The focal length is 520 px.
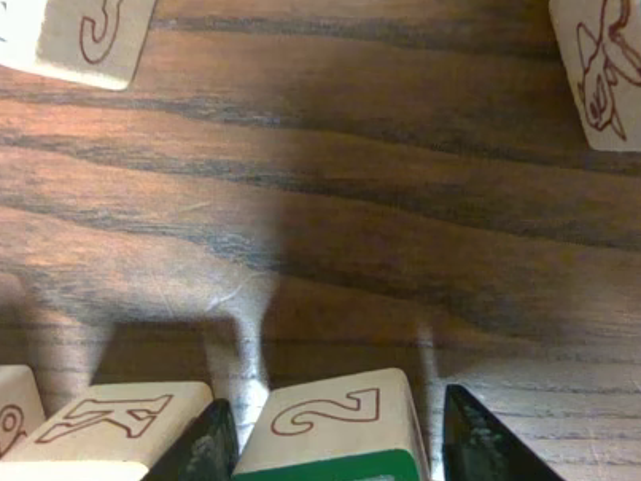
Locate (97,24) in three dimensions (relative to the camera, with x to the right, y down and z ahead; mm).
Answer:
(-37, -35, 85)

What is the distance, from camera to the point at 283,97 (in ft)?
0.328

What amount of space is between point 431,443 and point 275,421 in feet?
0.119

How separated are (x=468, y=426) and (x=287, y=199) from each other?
53mm

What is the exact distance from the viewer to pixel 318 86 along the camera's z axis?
99 mm

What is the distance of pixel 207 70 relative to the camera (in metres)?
0.101

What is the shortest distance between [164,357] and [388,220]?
0.057 metres

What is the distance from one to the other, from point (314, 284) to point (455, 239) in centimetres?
2.9

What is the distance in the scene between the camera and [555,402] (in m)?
0.103

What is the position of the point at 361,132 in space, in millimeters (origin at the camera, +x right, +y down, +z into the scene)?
(8, -21, 99)

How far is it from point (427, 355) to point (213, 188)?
0.181 ft

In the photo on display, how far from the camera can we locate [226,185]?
0.104 meters

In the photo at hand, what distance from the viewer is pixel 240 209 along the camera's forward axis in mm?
105

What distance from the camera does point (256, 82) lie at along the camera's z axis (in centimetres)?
10.0

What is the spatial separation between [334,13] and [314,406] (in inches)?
2.89

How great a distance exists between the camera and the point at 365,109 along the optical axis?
9.8 cm

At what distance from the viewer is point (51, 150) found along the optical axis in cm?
10.7

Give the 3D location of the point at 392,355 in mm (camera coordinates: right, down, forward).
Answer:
(15, 24, 106)
